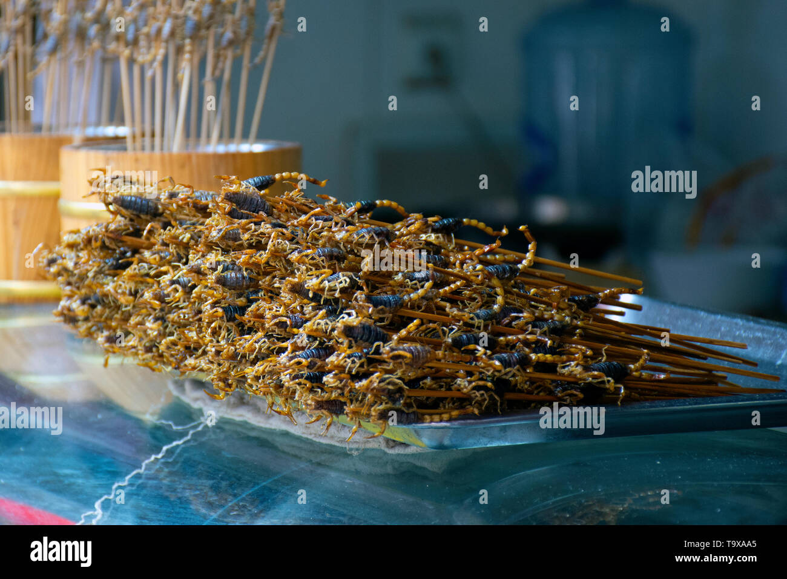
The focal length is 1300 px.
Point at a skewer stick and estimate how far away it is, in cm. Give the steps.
Pixel: (558, 264)
Edge pixels: (454, 240), (642, 283)
Apparent span = √((642 − 454)² + (283 − 240)²) = 193 px
Real span ≈ 11.2 cm
Depth = focal length × real span / apparent span = 1300 × 11.2 / 193 = 75.4 cm
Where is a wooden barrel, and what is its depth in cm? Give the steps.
Pixel: (163, 167)
Edge pixels: (62, 183), (299, 151)
Apparent span = √((299 − 62)² + (183 − 151)²) = 239 px
Real span ≈ 17.0 cm
Depth = focal length × real span / apparent span = 1300 × 17.0 / 239 = 92.5 cm
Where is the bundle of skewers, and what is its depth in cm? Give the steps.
Pixel: (362, 309)
Edge pixels: (42, 260), (770, 376)
Apparent span = √((770 − 42)² + (376 − 260)²) = 737 px
Real span ≈ 40.7 cm
Depth = focal length × real span / apparent span = 1300 × 40.7 / 737 = 71.8 cm
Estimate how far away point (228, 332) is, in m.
0.734
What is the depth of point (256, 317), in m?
0.711
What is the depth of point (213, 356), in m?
0.731
